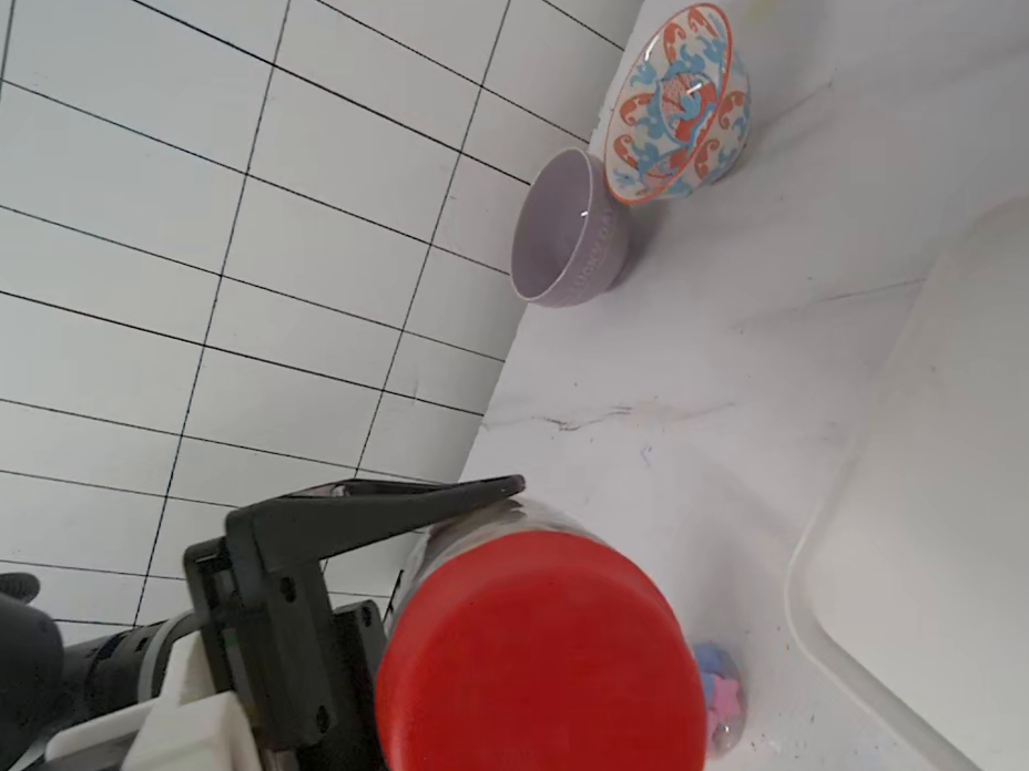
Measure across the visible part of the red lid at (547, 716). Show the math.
True span: about 6.2 cm
Endpoints: (387, 762), (696, 675)
Span in pixels = sqrt((696 - 387)^2 + (762 - 675)^2) = 321 px
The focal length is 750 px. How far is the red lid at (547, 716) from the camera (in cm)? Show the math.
Distance = focal length * true span / span in pixels = 750 * 6.2 / 321 = 14.5 cm
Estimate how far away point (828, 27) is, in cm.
45.0
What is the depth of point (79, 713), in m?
0.242
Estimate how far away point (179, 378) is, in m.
0.656
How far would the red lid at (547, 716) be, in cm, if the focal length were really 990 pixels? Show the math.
Distance = focal length * true span / span in pixels = 990 * 6.2 / 321 = 19.1 cm
